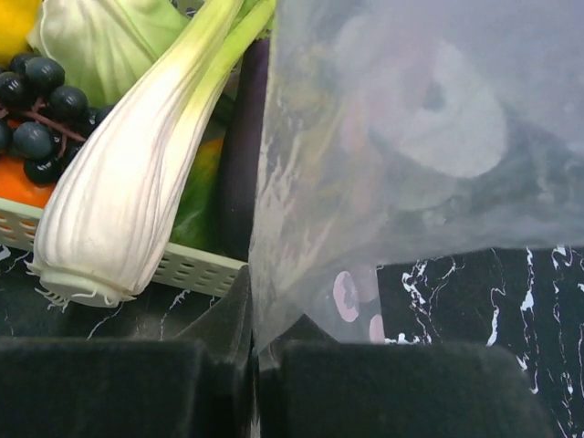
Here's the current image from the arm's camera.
> How far into the scene is pixel (x=512, y=312), counting from the camera? (Unit: cm)
40.5 centimetres
> Please estimate how far pixel (x=512, y=312) lies from pixel (x=111, y=276). (Unit: cm)
39.5 centimetres
> For this image, is pixel (x=111, y=276) less than 20 centimetres away from the camera? Return a boolean.
true
> Please report how much more distance separates the camera from pixel (x=131, y=307) than from pixel (x=224, y=270). (Unit: cm)
4.2 centimetres
> is pixel (x=67, y=317) behind pixel (x=148, y=226) depth-wise
Return a boolean.
true
> How far back from the lens is pixel (x=194, y=101)? (Unit: cm)
19.7 centimetres
